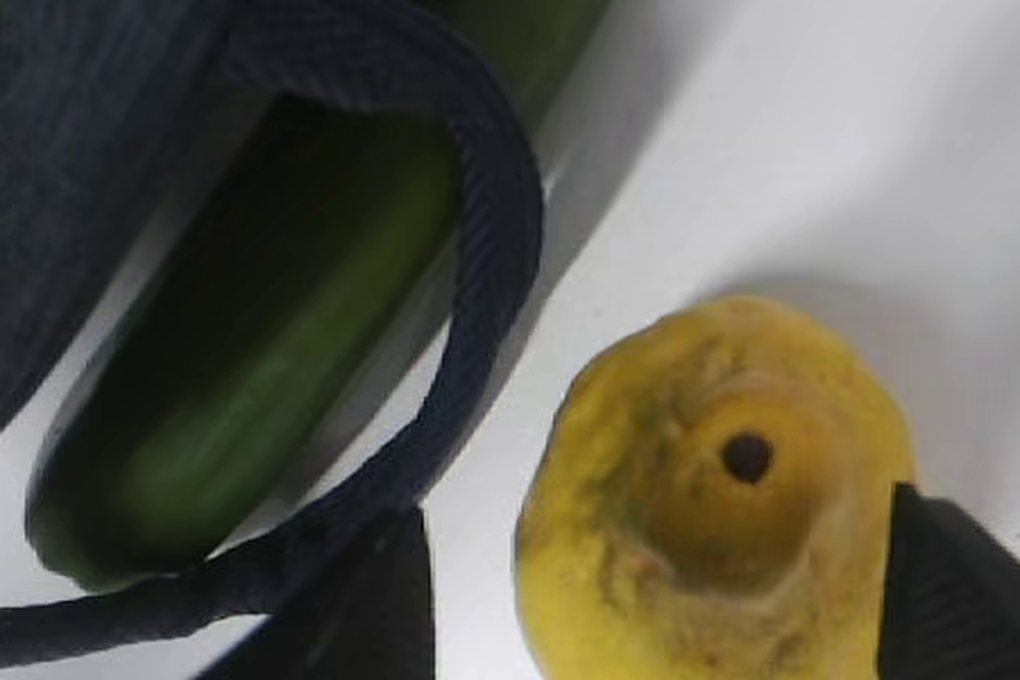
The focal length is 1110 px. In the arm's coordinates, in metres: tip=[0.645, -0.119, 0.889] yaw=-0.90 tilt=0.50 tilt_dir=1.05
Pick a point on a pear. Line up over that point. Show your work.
Pear: at (712, 529)
Going straight down, the gripper lands at: (700, 541)
Offset right in the picture ~ 0.001 m
Offset up in the picture ~ 0.002 m
Picture right, in the arm's axes = (cos(yaw), sin(yaw)) = (cos(-0.90), sin(-0.90)) = (0.622, -0.783)
Picture up, in the arm's axes = (-sin(yaw), cos(yaw)) = (0.783, 0.622)
Move = offset right * picture right + offset up * picture up = 0.001 * (0.622, -0.783) + 0.002 * (0.783, 0.622) = (0.002, 0.000) m
New position = tip + move = (0.645, -0.119) + (0.002, 0.000) = (0.647, -0.119) m
Distance to move = sqrt(0.002**2 + 0.000**2) = 0.002 m
Lined up to begin with (within 0.02 m)? 0.002 < 0.02, so yes
